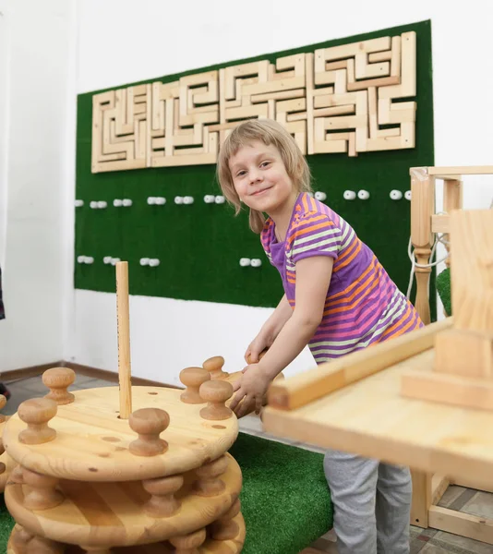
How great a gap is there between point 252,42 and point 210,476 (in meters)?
2.15

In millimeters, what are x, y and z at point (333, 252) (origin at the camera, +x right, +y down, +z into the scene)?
(155, -43, 1038)

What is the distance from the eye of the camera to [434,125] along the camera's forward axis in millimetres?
2105

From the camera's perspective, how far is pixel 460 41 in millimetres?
2049

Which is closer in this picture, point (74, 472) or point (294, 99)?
point (74, 472)

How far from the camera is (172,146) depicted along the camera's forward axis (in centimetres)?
283

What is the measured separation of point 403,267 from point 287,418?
1847 mm

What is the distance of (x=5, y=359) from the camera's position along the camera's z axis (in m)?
3.05

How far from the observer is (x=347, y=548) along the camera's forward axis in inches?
47.1

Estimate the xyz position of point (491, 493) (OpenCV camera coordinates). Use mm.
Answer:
(740, 654, 1768)

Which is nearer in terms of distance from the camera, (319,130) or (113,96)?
(319,130)

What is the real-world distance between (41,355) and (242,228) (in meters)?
1.42

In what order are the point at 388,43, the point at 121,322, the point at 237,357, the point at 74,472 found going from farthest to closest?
the point at 237,357 → the point at 388,43 → the point at 121,322 → the point at 74,472

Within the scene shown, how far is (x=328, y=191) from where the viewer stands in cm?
237

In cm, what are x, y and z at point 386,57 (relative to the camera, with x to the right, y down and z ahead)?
(52, -81, 217)

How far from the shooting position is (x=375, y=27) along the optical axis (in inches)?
87.4

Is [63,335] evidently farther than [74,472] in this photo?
Yes

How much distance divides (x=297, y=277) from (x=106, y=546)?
0.52 meters

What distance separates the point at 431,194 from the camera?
1529 millimetres

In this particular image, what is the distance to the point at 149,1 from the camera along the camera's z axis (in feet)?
9.54

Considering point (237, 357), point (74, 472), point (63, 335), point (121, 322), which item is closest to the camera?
point (74, 472)

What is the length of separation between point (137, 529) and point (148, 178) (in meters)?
2.35

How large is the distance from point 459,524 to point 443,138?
1.28 metres
